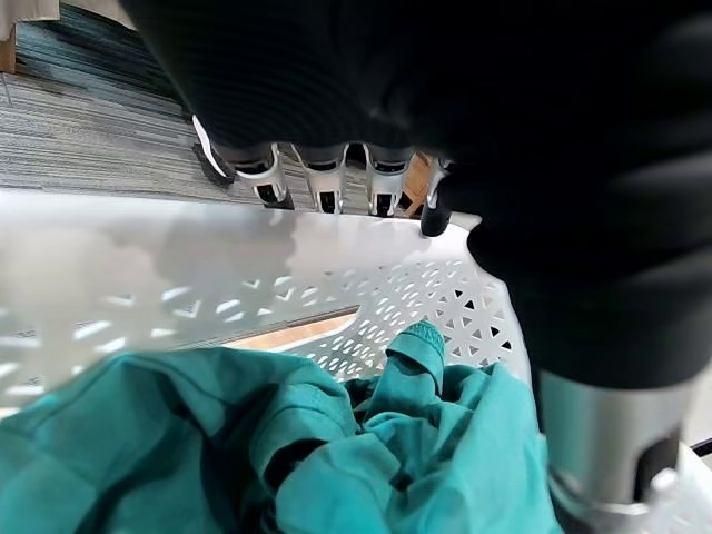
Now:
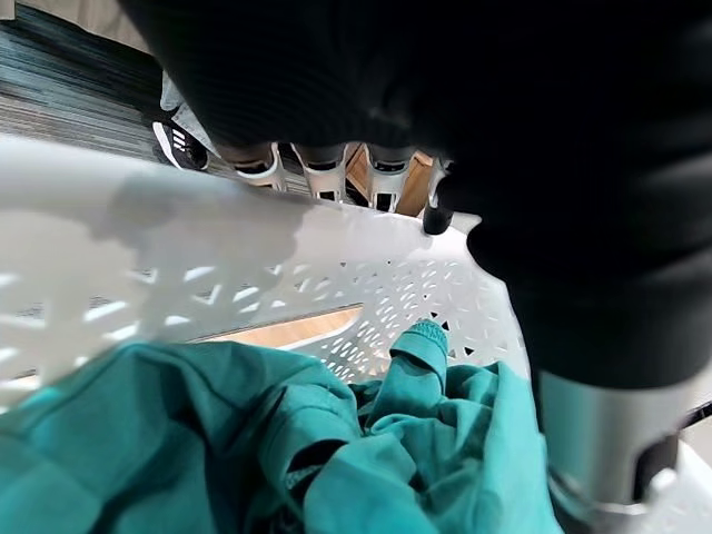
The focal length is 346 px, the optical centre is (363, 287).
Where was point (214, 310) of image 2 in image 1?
[197, 322]
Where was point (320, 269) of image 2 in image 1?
[304, 279]
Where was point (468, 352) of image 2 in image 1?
[473, 350]
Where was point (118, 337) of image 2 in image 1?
[111, 349]
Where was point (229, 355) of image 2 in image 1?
[218, 360]
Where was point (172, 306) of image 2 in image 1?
[156, 320]
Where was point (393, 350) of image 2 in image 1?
[388, 351]
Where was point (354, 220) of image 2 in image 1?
[336, 233]
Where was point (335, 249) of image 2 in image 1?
[319, 260]
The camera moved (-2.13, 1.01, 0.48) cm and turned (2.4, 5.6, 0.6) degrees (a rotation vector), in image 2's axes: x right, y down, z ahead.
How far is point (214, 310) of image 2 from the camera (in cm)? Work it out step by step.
Same point in image 1: (197, 322)
Lens distortion: small
Corrected for the turn = (197, 322) rotated by (-2.4, -5.6, -0.6) degrees = (153, 341)
Shift in x = 153 - 214 = -61 px
Pixels from centre = 153 - 363 = -210 px
Depth = (focal length * move right - pixels from centre * move ahead) / shift = (346 * (-2.13) - (-210) * 0.48) / (-61) = (-736.98 - (-100.8)) / (-61) = -636.18 / (-61) = 10.4 cm
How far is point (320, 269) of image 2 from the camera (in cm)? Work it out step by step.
Same point in image 1: (304, 279)
Lens distortion: small
Corrected for the turn = (304, 279) rotated by (-2.4, -5.6, -0.6) degrees = (268, 294)
Shift in x = 268 - 320 = -52 px
Pixels from centre = 268 - 363 = -95 px
Depth = (focal length * move right - pixels from centre * move ahead) / shift = (346 * (-2.13) - (-95) * 0.48) / (-52) = (-736.98 - (-45.6)) / (-52) = -691.38 / (-52) = 13.3 cm
